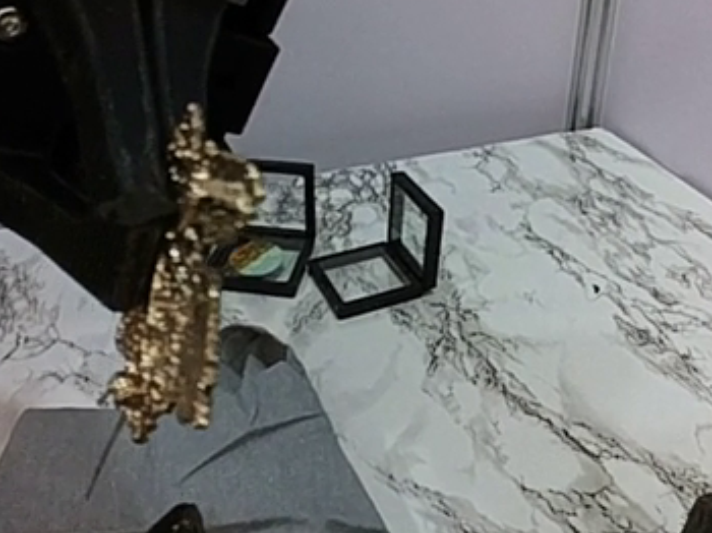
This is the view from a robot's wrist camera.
**Question:** Is point 131,308 nearer the camera than point 538,261, or is it the reverse?
**Answer:** Of the two, point 131,308 and point 538,261, the one nearest the camera is point 131,308.

**Question:** How far into the scene is point 708,175, counting from the camera?
**Answer:** Measured from the camera, point 708,175 is 64.2 centimetres away.

**Question:** Compute the depth of point 74,64 in camera coordinates.
**Answer:** From the viewpoint of this photo, point 74,64 is 9.6 centimetres away.

**Question:** Estimate depth: point 316,422.
**Answer:** Relative to the camera, point 316,422 sits at a depth of 34.7 centimetres.

